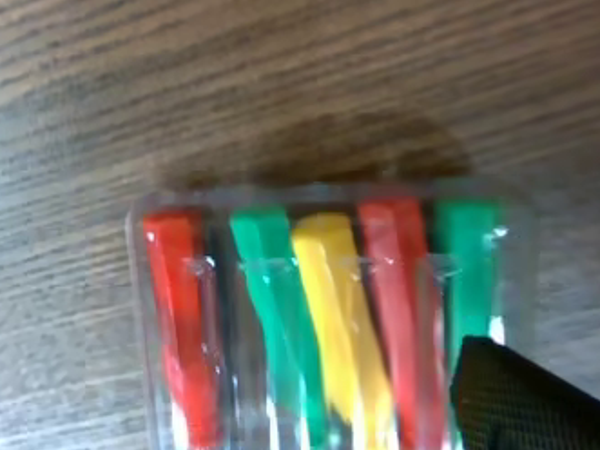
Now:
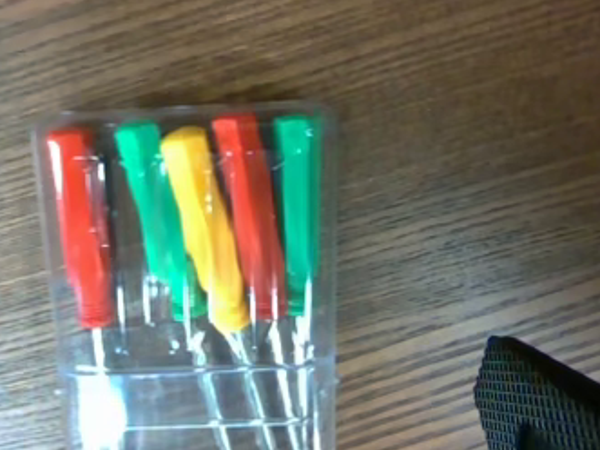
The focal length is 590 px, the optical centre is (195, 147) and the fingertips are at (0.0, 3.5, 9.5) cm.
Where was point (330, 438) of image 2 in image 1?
out of view
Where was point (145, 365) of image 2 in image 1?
out of view
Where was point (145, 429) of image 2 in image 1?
out of view
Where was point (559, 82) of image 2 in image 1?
out of view
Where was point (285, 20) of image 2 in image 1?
[451, 68]
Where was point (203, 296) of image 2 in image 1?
[346, 432]
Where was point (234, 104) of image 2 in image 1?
[385, 181]
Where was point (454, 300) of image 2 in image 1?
out of view
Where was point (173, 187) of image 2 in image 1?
[308, 302]
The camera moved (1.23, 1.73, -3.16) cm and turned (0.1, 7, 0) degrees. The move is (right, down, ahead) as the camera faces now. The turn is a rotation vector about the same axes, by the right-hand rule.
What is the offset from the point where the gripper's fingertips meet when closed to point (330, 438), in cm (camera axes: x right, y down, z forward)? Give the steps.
Same point in image 1: out of view, so can't triangulate
Estimated depth ~ 17.3 cm
Right of the camera = (x - centre x) * depth / focal length = (330 - 195) * 17.3 / 590 = 4.0 cm
Down from the camera = (y - centre y) * depth / focal length = (438 - 147) * 17.3 / 590 = 8.5 cm
From the fingertips = (right, down, depth) - fingertips = (4.0, 8.5, 17.3) - (0.0, 3.5, 9.5) = (4.0, 5.0, 7.8) cm
Would closing now pinch that exact spot? no
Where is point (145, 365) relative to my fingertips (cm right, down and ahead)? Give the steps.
Same point in image 1: out of view, so can't triangulate
Estimated depth ~ 16.8 cm
Right of the camera = (x - centre x) * depth / focal length = (145 - 195) * 16.8 / 590 = -1.4 cm
Down from the camera = (y - centre y) * depth / focal length = (365 - 147) * 16.8 / 590 = 6.2 cm
From the fingertips = (right, down, depth) - fingertips = (-1.4, 6.2, 16.8) - (0.0, 3.5, 9.5) = (-1.4, 2.7, 7.3) cm
Would closing now pinch that exact spot? no
